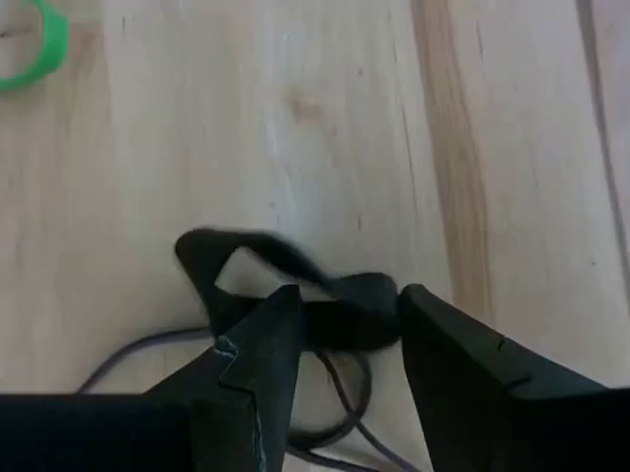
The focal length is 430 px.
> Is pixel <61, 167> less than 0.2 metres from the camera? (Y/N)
Y
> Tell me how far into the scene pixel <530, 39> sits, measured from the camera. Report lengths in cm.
11.3
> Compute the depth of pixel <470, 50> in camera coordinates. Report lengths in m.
0.114
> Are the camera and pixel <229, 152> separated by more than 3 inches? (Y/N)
Y
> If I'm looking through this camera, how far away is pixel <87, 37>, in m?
0.123
